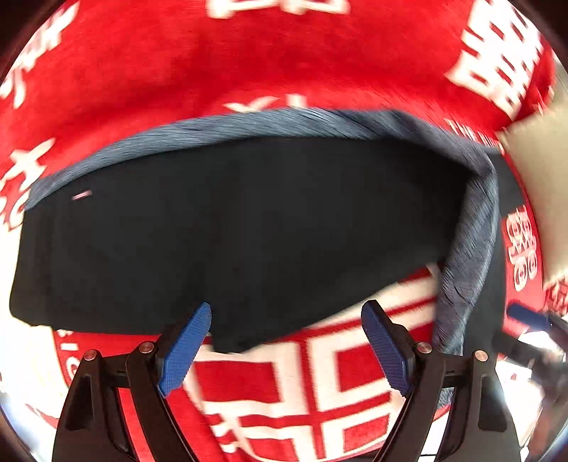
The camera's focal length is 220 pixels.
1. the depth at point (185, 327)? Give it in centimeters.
around 8.5 cm
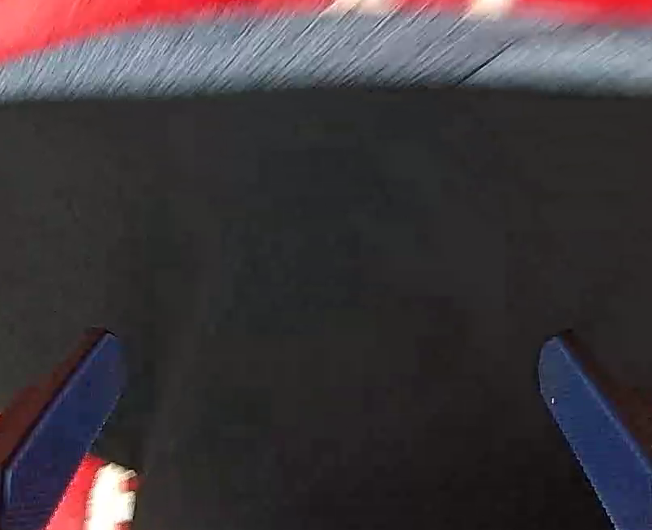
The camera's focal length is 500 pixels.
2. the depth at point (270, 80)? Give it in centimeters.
around 17.6 cm
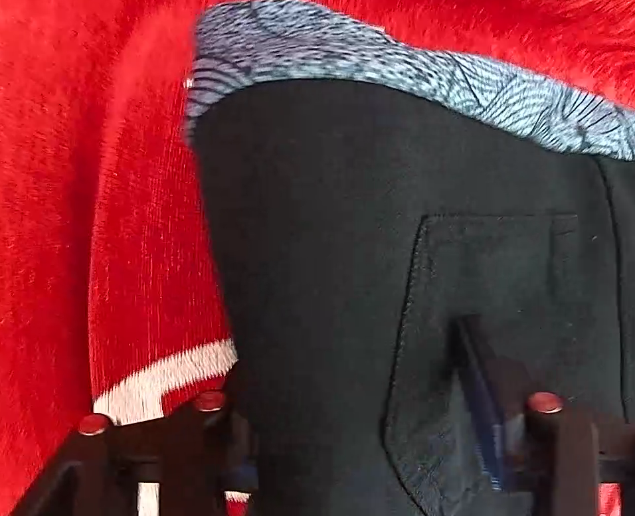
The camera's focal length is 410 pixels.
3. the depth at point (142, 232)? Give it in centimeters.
around 16.4 cm
